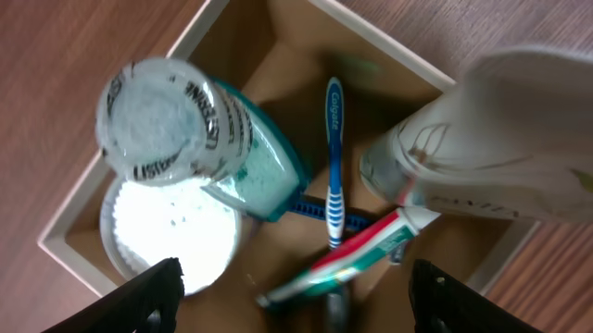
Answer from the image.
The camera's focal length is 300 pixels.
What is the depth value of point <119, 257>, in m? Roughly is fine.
0.17 m

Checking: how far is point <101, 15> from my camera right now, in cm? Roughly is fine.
26 cm

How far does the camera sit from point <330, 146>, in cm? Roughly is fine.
23 cm

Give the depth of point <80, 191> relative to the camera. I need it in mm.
156 mm

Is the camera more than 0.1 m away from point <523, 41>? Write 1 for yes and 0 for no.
1

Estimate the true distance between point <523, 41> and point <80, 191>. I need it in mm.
316 mm

